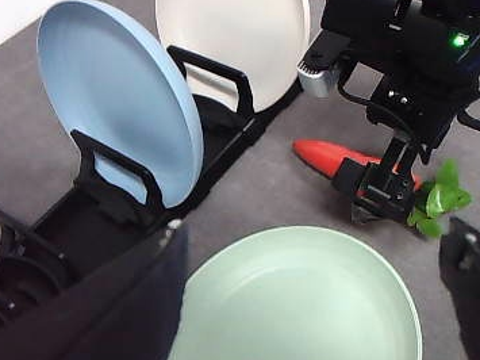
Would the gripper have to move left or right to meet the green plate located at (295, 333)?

Left.

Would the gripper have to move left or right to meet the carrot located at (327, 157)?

Right.

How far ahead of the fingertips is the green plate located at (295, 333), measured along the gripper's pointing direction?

0.276 metres.

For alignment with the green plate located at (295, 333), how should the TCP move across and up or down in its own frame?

Left: 0.017 metres and down: 0.256 metres.

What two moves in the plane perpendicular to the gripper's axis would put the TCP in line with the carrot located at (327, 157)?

Right: 0.010 metres and down: 0.166 metres.

